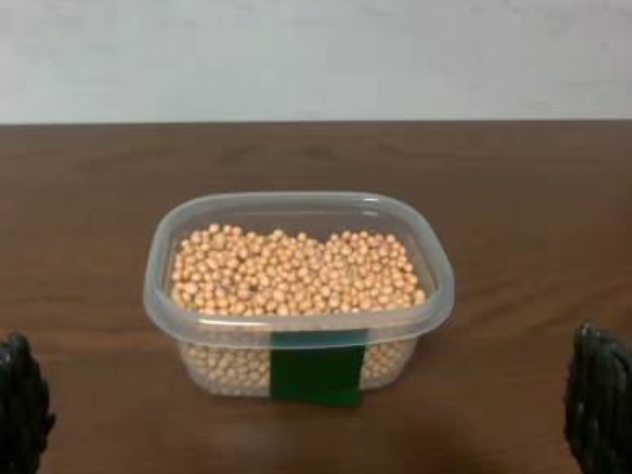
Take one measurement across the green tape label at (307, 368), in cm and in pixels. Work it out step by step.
Physical span: about 4.5 cm
Opposite edges: (271, 368), (360, 368)
Apparent span = 360 - 271 = 89 px
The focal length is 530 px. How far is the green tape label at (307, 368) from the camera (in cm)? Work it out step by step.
Depth = focal length * physical span / apparent span = 530 * 4.5 / 89 = 26.8 cm
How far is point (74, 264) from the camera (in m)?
0.392
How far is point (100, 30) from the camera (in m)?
0.536
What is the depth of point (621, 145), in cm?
58.6
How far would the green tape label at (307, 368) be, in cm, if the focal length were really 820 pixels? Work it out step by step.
Depth = focal length * physical span / apparent span = 820 * 4.5 / 89 = 41.5 cm
